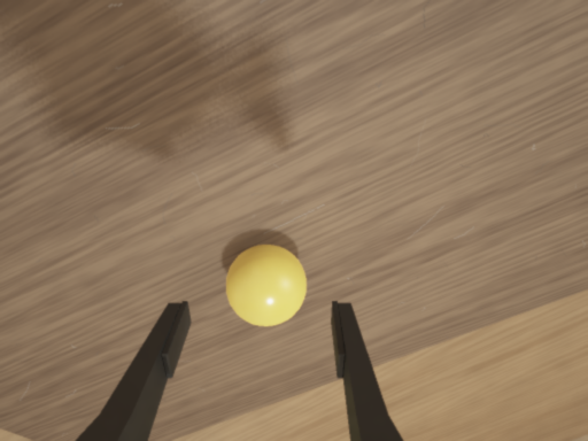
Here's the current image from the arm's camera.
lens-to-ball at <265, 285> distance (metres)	0.246
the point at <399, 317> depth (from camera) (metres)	0.375
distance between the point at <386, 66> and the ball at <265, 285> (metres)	0.148
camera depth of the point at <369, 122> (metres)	0.235
